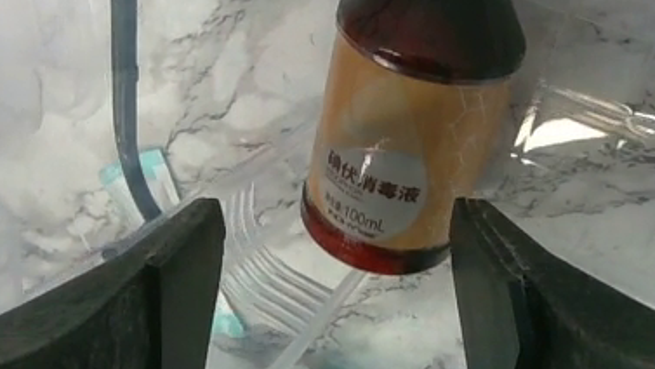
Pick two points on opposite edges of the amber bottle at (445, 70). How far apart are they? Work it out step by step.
Real size ≈ 4.0 cm
Endpoints: (338, 37), (507, 90)
Size in the image = √((507 − 338)² + (90 − 37)²) = 177 px
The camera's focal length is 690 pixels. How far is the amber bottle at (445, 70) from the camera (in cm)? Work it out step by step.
Depth = focal length × real size / size in the image = 690 × 4.0 / 177 = 15.6 cm
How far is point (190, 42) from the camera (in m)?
0.24
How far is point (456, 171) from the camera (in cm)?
16.3
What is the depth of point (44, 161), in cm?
31.1
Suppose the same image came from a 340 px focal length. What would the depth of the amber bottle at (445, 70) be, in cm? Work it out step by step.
Depth = focal length × real size / size in the image = 340 × 4.0 / 177 = 7.7 cm
